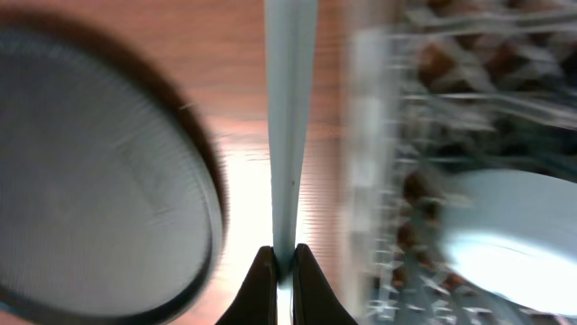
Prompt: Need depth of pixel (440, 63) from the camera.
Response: Approximately 9.2 inches

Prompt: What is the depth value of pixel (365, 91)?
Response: Approximately 9.9 inches

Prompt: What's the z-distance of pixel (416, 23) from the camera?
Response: Approximately 8.8 inches

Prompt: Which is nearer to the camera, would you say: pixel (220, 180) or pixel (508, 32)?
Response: Pixel (508, 32)

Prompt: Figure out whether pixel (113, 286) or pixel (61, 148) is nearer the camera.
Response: Pixel (61, 148)

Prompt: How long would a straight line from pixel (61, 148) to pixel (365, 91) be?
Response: Approximately 11.9 inches

